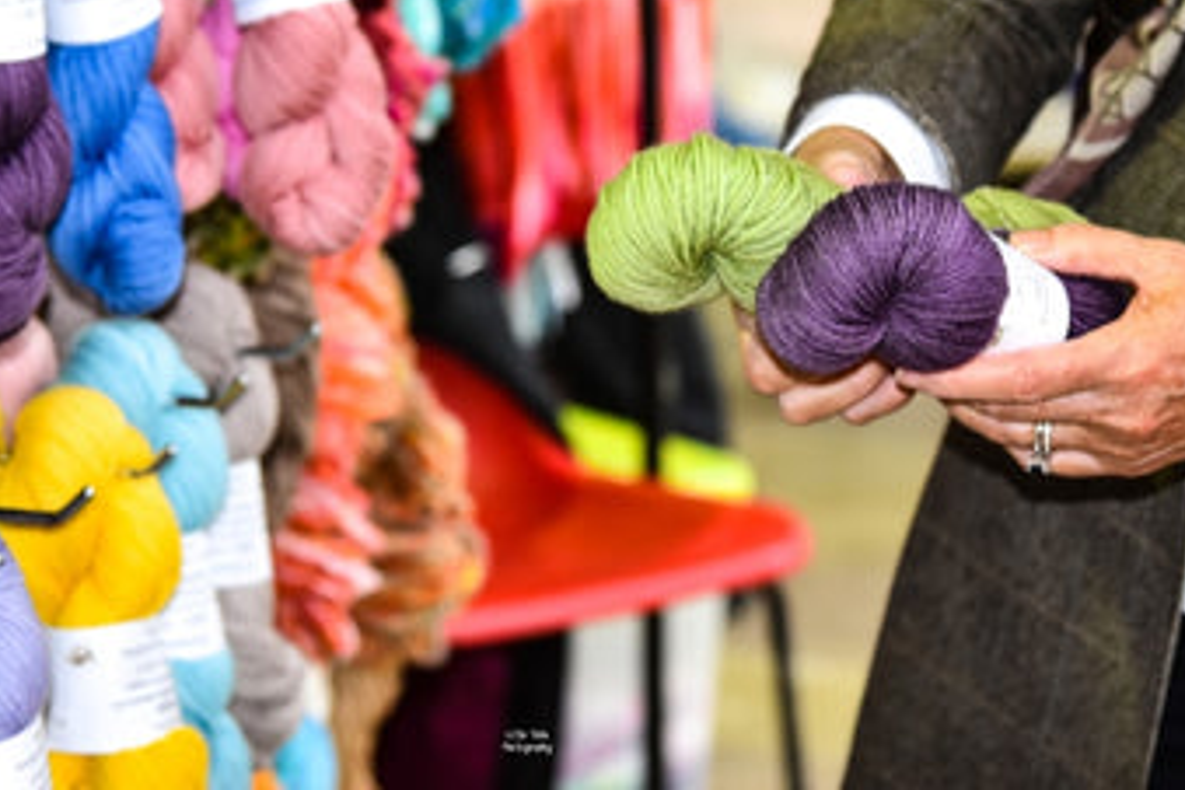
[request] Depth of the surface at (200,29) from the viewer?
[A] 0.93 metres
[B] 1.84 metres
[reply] [B] 1.84 metres
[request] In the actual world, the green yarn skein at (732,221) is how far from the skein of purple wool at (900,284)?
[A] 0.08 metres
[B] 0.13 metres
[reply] [A] 0.08 metres
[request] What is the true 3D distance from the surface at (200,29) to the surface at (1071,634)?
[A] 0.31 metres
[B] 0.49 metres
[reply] [B] 0.49 metres
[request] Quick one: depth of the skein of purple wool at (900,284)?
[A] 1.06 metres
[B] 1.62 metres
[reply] [B] 1.62 metres
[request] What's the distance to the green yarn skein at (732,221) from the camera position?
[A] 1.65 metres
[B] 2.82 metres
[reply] [A] 1.65 metres
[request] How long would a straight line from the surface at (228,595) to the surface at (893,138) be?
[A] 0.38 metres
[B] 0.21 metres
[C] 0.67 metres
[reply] [A] 0.38 metres
